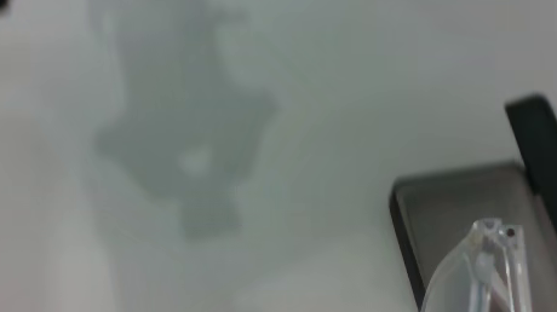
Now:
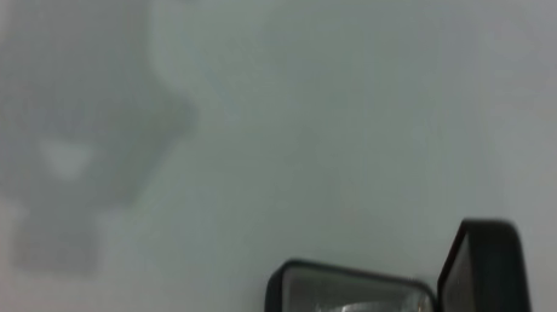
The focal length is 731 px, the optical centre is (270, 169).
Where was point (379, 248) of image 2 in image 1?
[474, 140]
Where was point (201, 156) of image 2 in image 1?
[312, 120]
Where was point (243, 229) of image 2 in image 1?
[360, 161]
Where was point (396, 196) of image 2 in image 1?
[478, 95]
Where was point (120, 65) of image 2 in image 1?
[233, 77]
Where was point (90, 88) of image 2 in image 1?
[218, 101]
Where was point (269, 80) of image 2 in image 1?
[346, 44]
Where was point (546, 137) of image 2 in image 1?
out of view
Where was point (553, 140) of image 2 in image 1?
out of view
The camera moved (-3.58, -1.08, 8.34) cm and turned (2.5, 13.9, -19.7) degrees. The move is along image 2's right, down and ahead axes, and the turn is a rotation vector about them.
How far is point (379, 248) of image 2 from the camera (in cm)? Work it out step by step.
In image 1: (474, 140)
Lens distortion: small
Without the rotation = (474, 140) rotated by (-2.5, -13.9, 19.7) degrees = (288, 210)
Disparity in x = 288 − 379 = -91 px
Pixels from centre = 288 − 270 = 18 px
Depth = (focal length × move right − pixels from centre × move ahead) ÷ disparity = (731 × (-3.58) − 18 × 8.34) ÷ (-91) = (-2616.98 − 150.12) ÷ (-91) = -2767.1 ÷ (-91) = 30.4 cm
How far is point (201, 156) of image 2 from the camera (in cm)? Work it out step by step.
In image 1: (312, 120)
Lens distortion: small
Without the rotation = (312, 120) rotated by (-2.5, -13.9, 19.7) degrees = (146, 138)
Disparity in x = 146 − 201 = -55 px
Pixels from centre = 146 − 270 = -124 px
Depth = (focal length × move right − pixels from centre × move ahead) ÷ disparity = (731 × (-3.58) − (-124) × 8.34) ÷ (-55) = (-2616.98 − (-1034.16)) ÷ (-55) = -1582.82 ÷ (-55) = 28.8 cm
